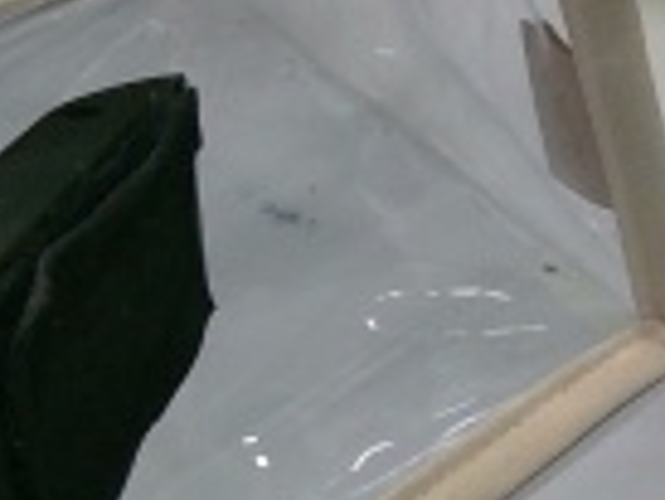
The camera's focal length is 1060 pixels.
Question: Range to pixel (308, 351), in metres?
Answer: Approx. 0.205 m.

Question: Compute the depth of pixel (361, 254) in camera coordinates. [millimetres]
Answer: Approx. 222 mm.

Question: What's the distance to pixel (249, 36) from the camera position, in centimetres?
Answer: Approx. 30.4 cm.

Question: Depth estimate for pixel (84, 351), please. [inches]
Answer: Approx. 3.3 in.

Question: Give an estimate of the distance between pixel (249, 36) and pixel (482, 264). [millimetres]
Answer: Approx. 125 mm.

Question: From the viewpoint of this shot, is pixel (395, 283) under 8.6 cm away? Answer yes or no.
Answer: No.

